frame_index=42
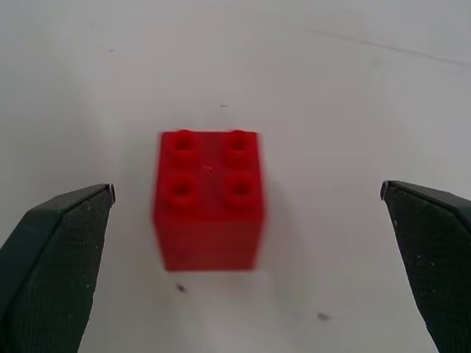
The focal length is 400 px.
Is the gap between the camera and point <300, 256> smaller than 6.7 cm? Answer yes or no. No.
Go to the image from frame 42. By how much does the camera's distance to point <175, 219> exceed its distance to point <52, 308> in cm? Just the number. 4.2
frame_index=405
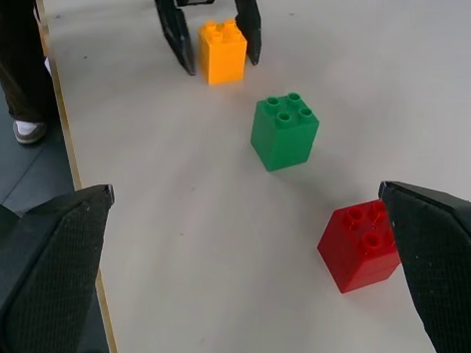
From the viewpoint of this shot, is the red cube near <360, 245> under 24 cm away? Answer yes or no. Yes.
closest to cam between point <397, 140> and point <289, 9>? point <397, 140>
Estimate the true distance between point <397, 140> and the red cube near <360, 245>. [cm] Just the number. 13.5
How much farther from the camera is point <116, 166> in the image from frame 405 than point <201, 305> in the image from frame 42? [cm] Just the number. 12.7
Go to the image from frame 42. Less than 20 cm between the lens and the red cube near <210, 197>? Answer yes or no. Yes.
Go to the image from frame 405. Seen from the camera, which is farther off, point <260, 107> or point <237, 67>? point <237, 67>
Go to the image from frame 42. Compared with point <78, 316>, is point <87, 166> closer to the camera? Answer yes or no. No.
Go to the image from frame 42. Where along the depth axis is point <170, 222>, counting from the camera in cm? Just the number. 10.9
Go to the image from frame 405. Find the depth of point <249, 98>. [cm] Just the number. 31.5
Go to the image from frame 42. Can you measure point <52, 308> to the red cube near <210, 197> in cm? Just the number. 5.5
